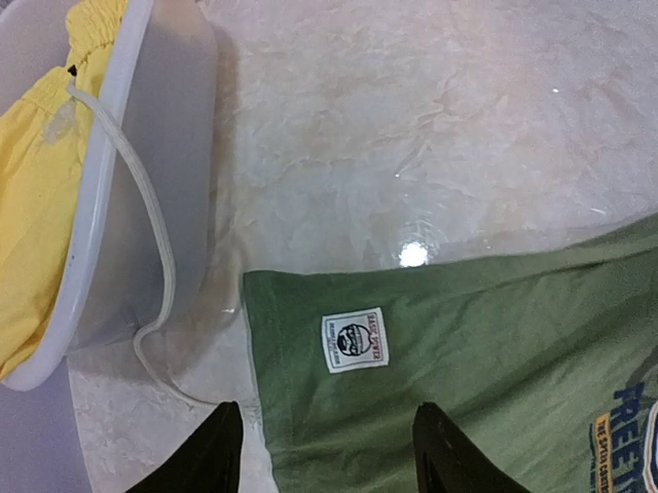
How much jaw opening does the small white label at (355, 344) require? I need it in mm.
43mm wide.

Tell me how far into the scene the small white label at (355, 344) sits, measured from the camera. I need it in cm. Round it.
Roughly 23cm from the viewpoint.

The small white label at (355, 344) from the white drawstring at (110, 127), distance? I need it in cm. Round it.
19cm

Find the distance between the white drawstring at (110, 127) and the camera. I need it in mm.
Close to 114mm.

